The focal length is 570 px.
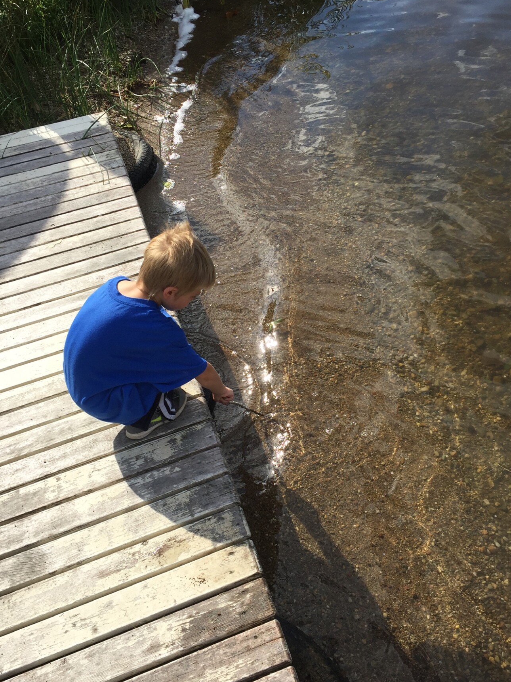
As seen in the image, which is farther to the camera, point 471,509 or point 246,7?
point 246,7

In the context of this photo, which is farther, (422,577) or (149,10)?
(149,10)

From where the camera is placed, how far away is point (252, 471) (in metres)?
3.30

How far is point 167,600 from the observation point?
229cm

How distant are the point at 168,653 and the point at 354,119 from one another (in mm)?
5347

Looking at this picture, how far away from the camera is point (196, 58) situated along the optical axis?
782 cm

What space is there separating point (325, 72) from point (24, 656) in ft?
21.7

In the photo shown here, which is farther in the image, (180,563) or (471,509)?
(471,509)

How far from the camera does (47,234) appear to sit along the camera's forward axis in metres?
4.34

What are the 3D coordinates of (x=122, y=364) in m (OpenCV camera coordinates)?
(-0.59, 0.10, 2.54)

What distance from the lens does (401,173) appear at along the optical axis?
5.17 metres

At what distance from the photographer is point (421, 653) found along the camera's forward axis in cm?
253

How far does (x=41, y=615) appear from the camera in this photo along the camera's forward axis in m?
2.31

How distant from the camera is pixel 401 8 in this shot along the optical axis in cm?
770

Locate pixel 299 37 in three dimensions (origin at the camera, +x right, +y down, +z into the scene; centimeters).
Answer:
(60, -415, 769)

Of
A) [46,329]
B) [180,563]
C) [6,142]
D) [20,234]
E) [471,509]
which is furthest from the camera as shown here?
[6,142]

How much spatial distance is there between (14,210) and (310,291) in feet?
8.15

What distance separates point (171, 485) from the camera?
2.66 meters

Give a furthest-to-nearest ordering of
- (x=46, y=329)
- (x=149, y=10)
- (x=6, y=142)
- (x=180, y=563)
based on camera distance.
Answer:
1. (x=149, y=10)
2. (x=6, y=142)
3. (x=46, y=329)
4. (x=180, y=563)

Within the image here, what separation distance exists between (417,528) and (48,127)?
4972 millimetres

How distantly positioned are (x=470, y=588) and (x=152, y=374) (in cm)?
180

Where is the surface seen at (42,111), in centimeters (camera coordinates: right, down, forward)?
(-228, -247, 615)

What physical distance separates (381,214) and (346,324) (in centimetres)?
133
